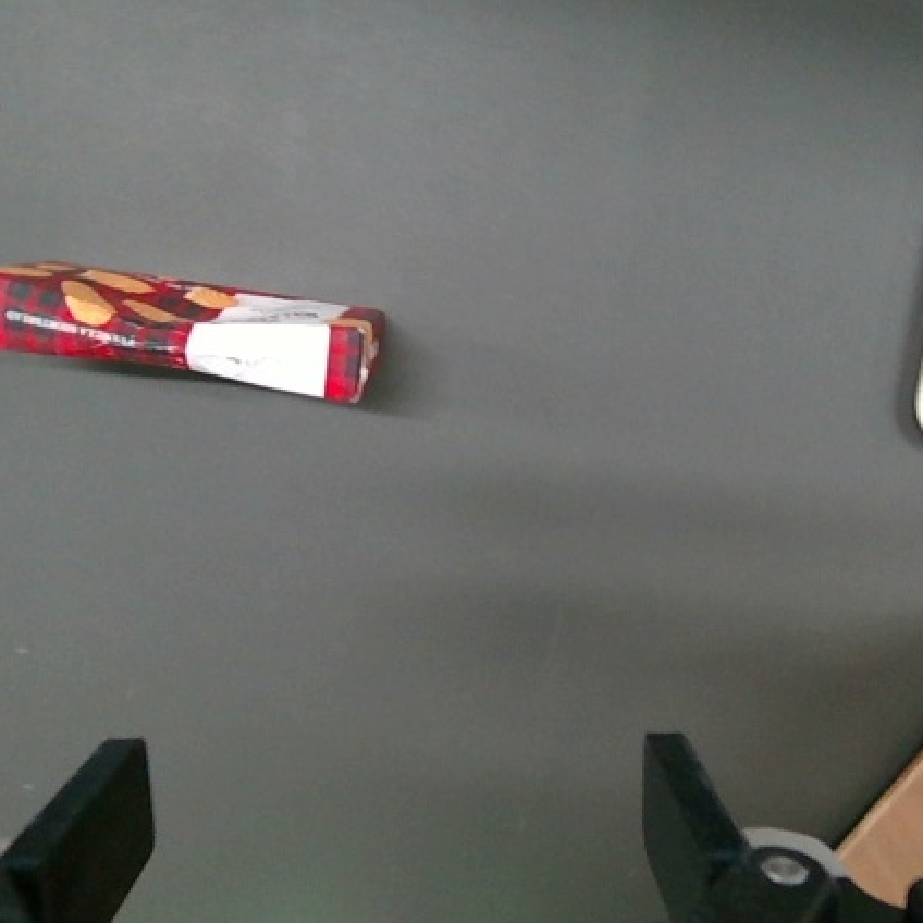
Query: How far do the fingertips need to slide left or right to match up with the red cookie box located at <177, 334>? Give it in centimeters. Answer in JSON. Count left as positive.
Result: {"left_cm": 13.2}
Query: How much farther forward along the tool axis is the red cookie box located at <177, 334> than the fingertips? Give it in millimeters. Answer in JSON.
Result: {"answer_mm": 302}
